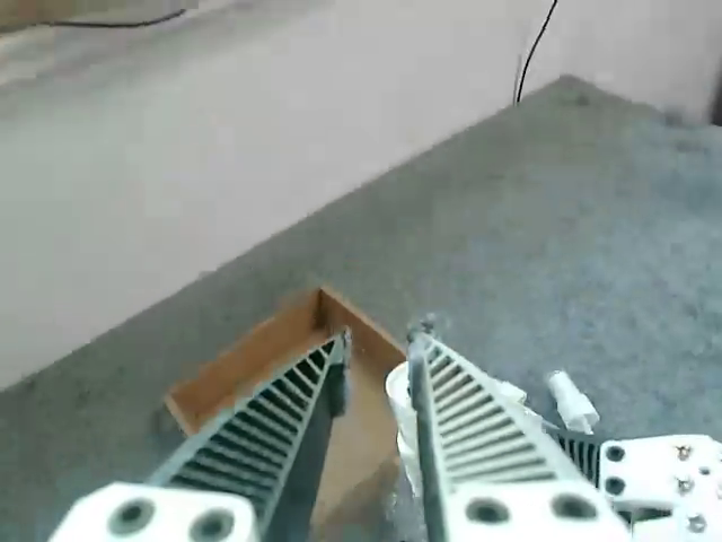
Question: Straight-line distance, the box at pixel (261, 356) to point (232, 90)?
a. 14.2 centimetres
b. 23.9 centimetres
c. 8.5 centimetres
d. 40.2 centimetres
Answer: b

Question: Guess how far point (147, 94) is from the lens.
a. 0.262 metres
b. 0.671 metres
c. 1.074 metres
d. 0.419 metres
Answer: d

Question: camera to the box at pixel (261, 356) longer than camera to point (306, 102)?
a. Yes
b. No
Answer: b

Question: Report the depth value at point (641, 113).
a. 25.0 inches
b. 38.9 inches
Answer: a

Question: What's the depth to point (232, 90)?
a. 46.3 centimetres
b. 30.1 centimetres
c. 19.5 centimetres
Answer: a

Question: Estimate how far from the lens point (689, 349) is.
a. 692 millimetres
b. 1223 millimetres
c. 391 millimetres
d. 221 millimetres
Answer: c

